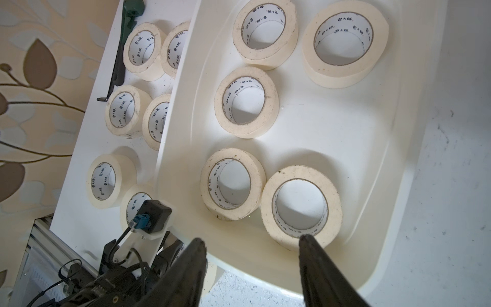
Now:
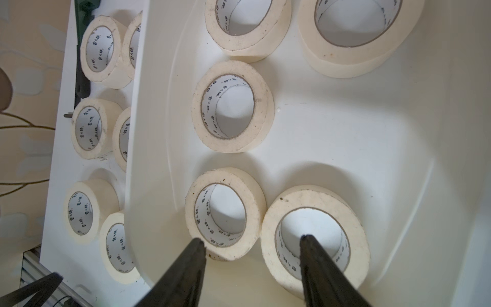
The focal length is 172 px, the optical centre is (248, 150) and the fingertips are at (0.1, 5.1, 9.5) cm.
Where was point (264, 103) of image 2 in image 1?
[272, 99]
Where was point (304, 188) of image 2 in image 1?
[297, 165]
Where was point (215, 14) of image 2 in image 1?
[240, 32]
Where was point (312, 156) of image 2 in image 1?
[305, 143]
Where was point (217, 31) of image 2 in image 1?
[241, 44]
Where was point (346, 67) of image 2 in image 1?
[334, 79]
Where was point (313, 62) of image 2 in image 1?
[310, 74]
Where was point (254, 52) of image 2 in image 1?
[268, 62]
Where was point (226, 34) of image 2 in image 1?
[248, 47]
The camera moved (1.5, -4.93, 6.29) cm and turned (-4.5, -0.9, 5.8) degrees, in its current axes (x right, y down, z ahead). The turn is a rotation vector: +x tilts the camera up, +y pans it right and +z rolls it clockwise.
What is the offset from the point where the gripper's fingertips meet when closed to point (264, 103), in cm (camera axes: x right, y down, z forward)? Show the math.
Same point in image 1: (272, 99)
Lens distortion: small, but non-square pixels can throw off triangulation
Estimated depth ~ 20.9 cm
Right of the camera ~ 2.0 cm
Down from the camera ~ -5.3 cm
Offset = (right, down, depth) - fingertips = (2.0, -5.3, 20.9) - (0.1, 5.1, 9.5) = (1.9, -10.4, 11.4) cm
Between the fingers? no
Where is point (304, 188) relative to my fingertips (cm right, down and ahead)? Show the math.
Same point in image 1: (297, 165)
Lens distortion: small
Without the rotation = (297, 165) rotated by (4.5, 0.9, -5.8) degrees = (300, 146)
Shift in y = 146 - 188 = -42 px
Pixels from centre = 146 - 150 = -4 px
Depth = (focal length * move down - pixels from centre * move ahead) / shift = (172 * (-4.93) - (-4) * 6.29) / (-42) = (-847.96 - (-25.16)) / (-42) = -822.8 / (-42) = 19.6 cm
Right of the camera ~ 6.4 cm
Down from the camera ~ 4.1 cm
Offset = (right, down, depth) - fingertips = (6.4, 4.1, 19.6) - (0.1, 5.1, 9.5) = (6.3, -1.0, 10.1) cm
Between the fingers? no
